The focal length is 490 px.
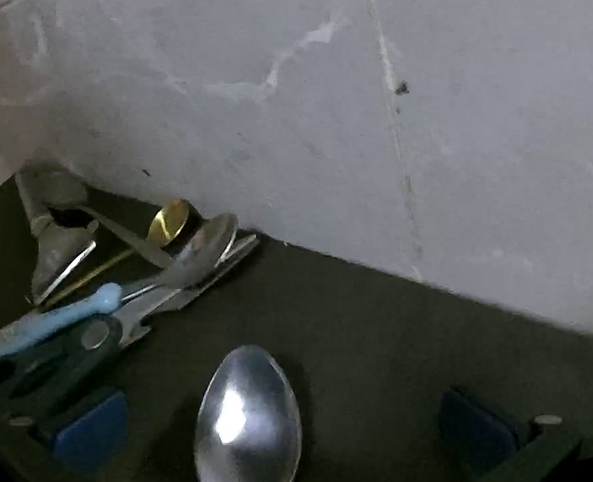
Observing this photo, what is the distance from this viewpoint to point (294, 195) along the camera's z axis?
19.5 centimetres

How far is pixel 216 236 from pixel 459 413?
13.2cm

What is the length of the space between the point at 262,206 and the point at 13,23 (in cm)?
17.7

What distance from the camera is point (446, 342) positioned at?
0.545 feet

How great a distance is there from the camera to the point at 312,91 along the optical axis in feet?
0.495

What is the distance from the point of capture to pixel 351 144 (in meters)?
0.158

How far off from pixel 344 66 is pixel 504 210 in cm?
6.3

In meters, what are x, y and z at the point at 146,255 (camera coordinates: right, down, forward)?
(-0.076, 0.007, 0.242)

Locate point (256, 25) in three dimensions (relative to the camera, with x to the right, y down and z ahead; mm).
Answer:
(-12, -66, 143)

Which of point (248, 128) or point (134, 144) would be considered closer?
point (248, 128)

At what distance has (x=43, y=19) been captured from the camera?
8.04 inches

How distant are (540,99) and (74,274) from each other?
0.780ft

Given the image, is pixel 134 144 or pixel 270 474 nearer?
pixel 270 474

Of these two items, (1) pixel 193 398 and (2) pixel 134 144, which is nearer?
(1) pixel 193 398

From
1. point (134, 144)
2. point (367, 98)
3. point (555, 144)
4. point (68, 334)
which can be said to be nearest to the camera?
point (555, 144)

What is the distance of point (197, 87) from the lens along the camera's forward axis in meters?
0.181

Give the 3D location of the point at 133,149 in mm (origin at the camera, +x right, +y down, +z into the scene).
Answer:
(-84, -48, 246)

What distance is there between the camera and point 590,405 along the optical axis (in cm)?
13.3

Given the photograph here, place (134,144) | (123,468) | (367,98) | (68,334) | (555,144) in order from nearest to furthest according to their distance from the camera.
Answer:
1. (555,144)
2. (367,98)
3. (123,468)
4. (68,334)
5. (134,144)

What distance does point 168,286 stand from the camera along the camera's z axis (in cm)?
21.5

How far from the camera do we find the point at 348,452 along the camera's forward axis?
14.9 cm

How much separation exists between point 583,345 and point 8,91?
0.360 meters

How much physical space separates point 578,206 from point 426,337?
7.3cm
